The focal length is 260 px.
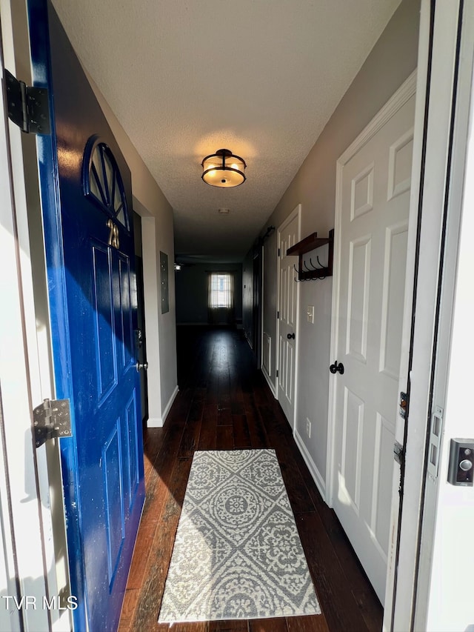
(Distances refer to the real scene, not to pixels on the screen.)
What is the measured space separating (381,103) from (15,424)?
66.6 inches

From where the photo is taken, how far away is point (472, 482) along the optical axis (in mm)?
548

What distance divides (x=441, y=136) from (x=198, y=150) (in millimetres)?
1780

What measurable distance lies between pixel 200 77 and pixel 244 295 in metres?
7.31

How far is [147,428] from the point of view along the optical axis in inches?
104

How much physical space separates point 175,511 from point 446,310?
6.05ft

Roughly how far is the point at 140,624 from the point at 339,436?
1248mm

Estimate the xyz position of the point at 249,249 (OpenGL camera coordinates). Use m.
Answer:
(0.32, 1.66, -6.52)

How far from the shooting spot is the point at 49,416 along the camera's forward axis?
2.36 ft

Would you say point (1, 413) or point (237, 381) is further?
point (237, 381)

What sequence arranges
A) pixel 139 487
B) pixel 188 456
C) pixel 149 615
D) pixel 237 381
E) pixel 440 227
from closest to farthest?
pixel 440 227 → pixel 149 615 → pixel 139 487 → pixel 188 456 → pixel 237 381

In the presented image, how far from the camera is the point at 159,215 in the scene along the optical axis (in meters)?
2.71

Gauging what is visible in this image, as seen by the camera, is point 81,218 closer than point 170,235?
Yes

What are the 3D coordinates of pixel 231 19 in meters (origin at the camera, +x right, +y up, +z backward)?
(-0.02, 1.15, -1.01)

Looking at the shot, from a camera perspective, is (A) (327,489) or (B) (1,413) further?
(A) (327,489)

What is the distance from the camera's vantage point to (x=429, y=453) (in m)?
0.59

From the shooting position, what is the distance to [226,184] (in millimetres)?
2047

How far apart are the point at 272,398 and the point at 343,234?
2438 millimetres

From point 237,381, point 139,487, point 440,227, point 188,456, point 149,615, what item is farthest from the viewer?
point 237,381

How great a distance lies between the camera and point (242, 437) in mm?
2473

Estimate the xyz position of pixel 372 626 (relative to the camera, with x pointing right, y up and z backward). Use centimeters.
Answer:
(56, -128, -108)

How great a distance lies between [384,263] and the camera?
3.67ft

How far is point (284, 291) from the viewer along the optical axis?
114 inches
